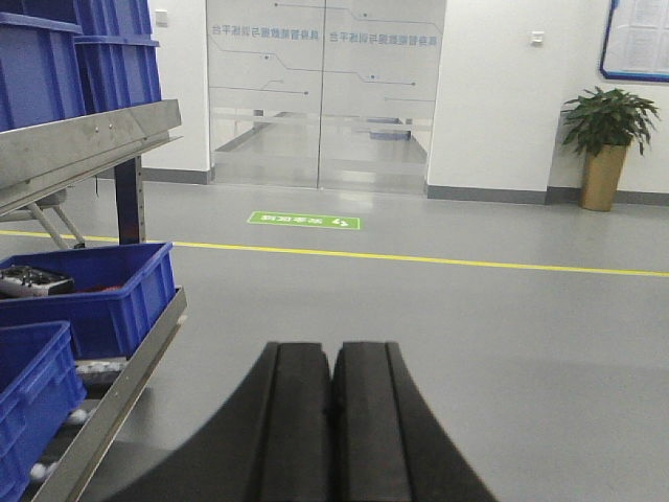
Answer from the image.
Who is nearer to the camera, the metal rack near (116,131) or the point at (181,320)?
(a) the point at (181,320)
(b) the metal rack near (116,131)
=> (b)
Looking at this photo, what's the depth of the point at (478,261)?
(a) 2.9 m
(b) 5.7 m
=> (a)
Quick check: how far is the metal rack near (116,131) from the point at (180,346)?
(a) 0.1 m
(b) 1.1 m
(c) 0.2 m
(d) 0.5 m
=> (b)
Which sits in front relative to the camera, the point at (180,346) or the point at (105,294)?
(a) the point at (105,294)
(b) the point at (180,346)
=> (a)
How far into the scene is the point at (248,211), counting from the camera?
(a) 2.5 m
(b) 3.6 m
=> (b)
